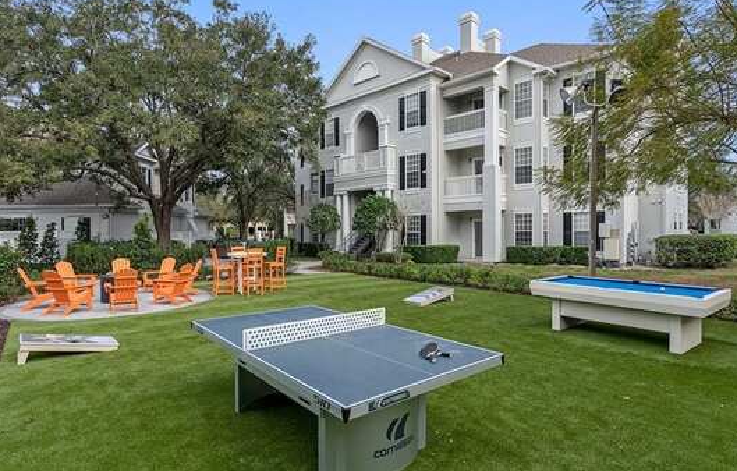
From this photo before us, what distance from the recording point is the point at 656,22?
8635mm

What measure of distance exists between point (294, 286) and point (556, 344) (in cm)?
901

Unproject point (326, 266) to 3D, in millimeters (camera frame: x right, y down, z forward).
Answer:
(-1925, 1425, 20796)

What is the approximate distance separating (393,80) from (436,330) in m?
18.9

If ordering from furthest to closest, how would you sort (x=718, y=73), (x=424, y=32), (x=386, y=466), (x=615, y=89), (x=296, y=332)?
(x=424, y=32)
(x=615, y=89)
(x=718, y=73)
(x=296, y=332)
(x=386, y=466)

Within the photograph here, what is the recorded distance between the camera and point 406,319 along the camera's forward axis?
9635 mm

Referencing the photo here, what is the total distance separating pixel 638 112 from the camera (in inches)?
376

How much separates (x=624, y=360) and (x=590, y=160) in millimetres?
6141

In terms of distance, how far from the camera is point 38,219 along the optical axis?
81.2ft

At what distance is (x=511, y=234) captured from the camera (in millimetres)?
21900

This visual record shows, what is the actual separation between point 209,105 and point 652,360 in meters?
17.0

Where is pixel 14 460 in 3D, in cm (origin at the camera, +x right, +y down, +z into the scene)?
(-300, 191, 384)

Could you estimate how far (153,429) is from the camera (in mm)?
4387

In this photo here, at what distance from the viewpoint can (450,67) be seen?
24.4 meters

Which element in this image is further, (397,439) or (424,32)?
(424,32)

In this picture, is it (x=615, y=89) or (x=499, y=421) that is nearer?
(x=499, y=421)

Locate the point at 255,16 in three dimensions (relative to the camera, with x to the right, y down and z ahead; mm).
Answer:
(-4916, -9542, 19549)

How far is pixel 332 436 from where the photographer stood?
10.8 ft

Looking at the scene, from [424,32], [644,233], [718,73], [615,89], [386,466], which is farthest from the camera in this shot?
[424,32]

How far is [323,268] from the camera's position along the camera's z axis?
20967mm

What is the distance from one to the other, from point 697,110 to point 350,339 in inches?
342

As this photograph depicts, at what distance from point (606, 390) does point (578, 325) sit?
3.61 metres

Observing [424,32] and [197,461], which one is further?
[424,32]
